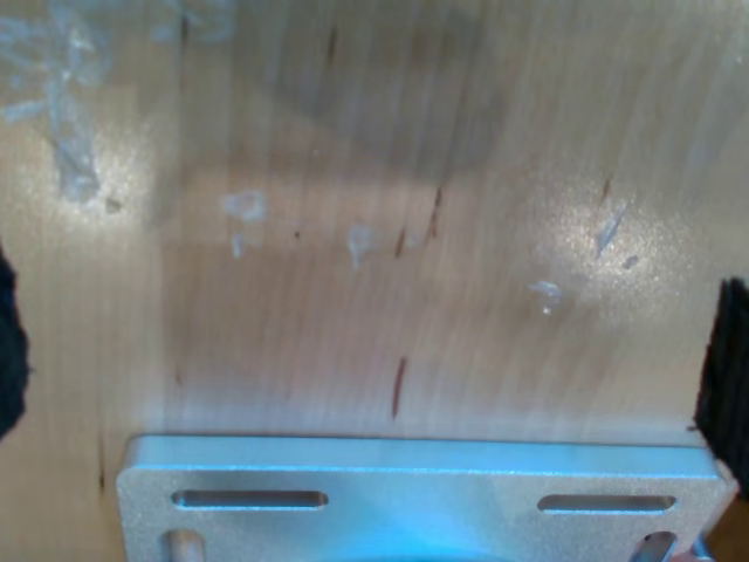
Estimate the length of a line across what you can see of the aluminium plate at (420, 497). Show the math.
Real span ≈ 13.0 cm
Opposite edges: (118, 498), (726, 498)
Apparent span = 726 − 118 = 608 px
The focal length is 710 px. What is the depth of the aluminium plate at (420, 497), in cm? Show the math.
Distance from the camera = focal length × real span / apparent span = 710 × 13.0 / 608 = 15.2 cm
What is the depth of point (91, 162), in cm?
11.2
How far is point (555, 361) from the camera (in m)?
0.14
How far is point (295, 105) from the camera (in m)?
0.11
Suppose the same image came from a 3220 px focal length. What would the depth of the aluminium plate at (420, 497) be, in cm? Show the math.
Distance from the camera = focal length × real span / apparent span = 3220 × 13.0 / 608 = 68.8 cm
